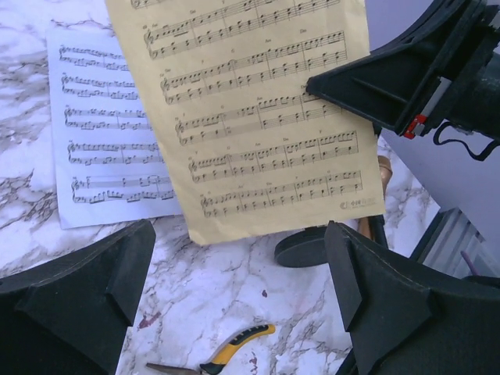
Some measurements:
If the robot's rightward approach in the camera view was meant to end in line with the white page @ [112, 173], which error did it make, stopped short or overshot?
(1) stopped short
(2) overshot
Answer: 2
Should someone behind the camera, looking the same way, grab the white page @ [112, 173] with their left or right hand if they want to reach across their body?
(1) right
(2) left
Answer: 1
